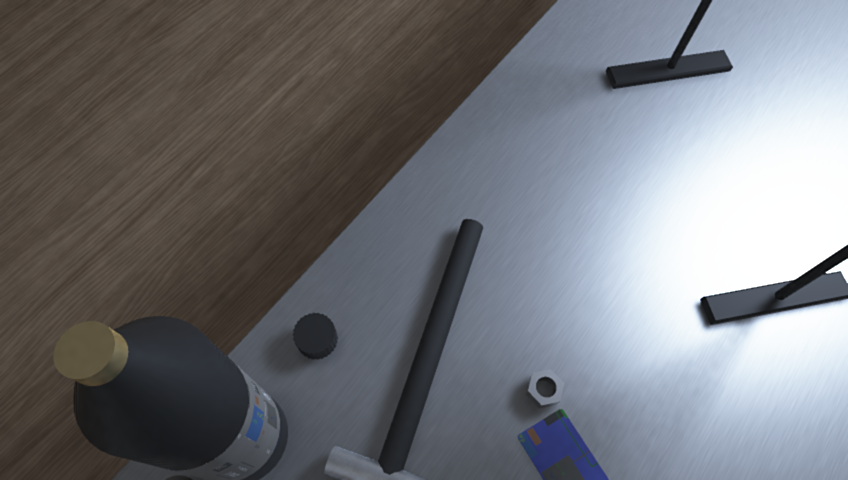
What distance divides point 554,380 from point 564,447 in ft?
0.21

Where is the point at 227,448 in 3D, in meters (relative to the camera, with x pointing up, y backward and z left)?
(-0.149, -0.435, 0.141)

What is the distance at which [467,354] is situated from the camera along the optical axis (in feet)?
2.05

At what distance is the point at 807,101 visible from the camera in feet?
2.53

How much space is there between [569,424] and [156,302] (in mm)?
1116

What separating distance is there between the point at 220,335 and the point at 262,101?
0.66 m

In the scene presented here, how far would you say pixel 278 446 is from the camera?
0.56 m

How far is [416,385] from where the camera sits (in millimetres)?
585

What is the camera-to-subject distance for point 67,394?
4.318 feet

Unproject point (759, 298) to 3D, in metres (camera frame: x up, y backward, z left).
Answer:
(-0.062, -0.643, -0.355)

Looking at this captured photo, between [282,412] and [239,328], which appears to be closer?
[282,412]

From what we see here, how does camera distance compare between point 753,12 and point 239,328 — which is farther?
point 239,328

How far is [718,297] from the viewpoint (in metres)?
0.64

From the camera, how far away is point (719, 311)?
2.086 ft

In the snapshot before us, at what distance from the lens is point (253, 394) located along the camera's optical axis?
0.47 metres

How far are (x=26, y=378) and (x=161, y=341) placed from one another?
1.24 metres

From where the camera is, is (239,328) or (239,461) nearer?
(239,461)
